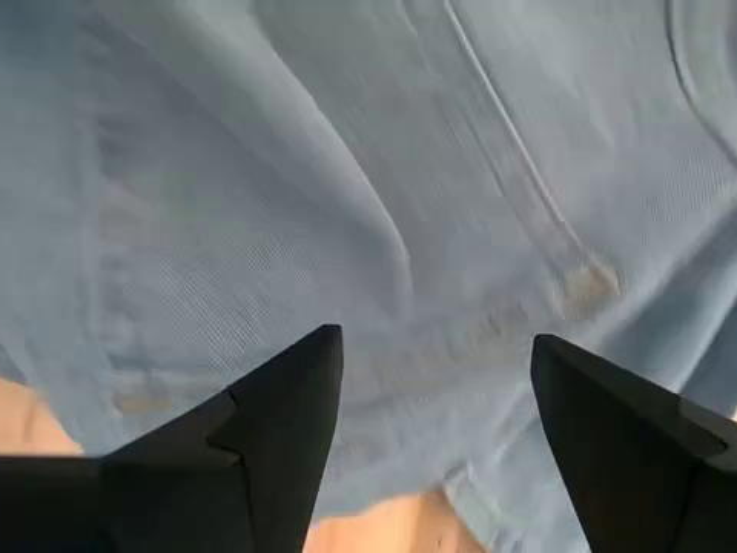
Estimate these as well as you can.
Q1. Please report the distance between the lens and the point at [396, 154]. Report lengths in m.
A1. 0.175 m.

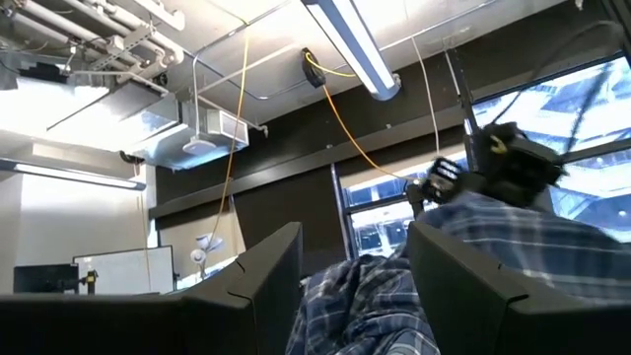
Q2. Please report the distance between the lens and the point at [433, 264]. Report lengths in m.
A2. 0.082 m.

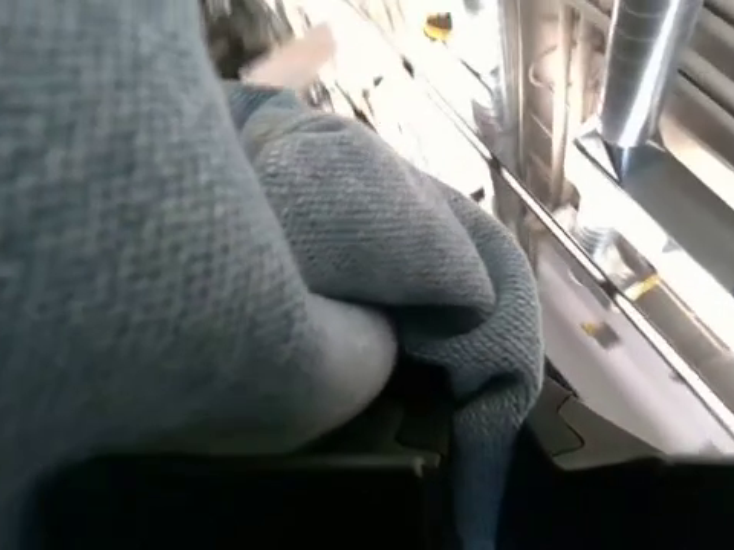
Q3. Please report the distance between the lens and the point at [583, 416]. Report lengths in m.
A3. 0.064 m.

